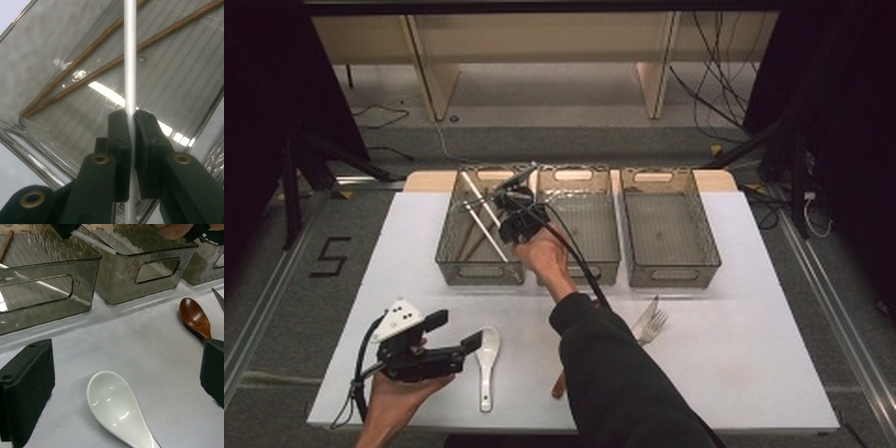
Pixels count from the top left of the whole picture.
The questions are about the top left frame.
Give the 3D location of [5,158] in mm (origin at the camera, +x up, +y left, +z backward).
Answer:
(-47, 108, -205)

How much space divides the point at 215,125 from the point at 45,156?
162 millimetres

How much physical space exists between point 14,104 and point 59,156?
6.8cm

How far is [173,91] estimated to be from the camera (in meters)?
0.196

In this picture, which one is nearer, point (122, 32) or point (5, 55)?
point (5, 55)

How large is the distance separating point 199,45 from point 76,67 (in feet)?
0.424

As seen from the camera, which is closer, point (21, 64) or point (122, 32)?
point (21, 64)

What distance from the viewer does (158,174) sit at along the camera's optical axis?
0.074 m

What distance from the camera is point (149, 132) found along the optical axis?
7.8 centimetres

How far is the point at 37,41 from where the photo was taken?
0.601 feet

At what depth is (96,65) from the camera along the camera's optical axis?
21.7 cm

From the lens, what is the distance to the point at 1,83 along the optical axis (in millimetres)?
173

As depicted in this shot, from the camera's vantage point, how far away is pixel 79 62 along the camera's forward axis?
8.65 inches

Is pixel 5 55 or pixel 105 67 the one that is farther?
pixel 105 67

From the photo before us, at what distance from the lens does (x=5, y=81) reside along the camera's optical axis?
0.176 m

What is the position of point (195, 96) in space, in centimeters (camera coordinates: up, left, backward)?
(1.4, -7.8, -19.0)
